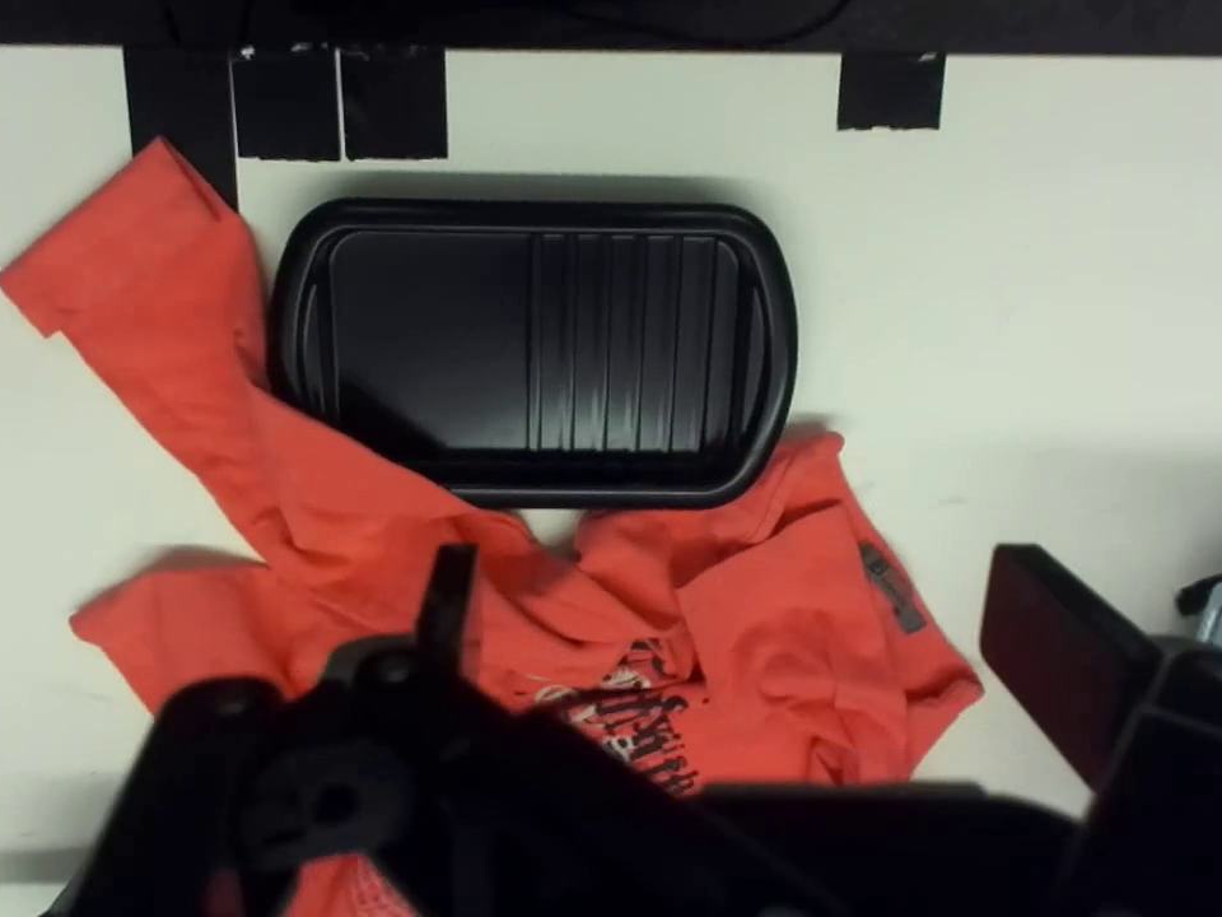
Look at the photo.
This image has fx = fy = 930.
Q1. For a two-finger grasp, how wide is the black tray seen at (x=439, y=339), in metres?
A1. About 0.151 metres

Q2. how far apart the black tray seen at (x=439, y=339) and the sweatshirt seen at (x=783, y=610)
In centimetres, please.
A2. About 23.5 centimetres

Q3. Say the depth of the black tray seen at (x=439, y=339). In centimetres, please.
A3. About 47.4 centimetres

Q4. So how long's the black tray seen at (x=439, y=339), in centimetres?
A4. About 25.6 centimetres

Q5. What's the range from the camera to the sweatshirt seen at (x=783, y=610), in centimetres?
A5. About 50.9 centimetres

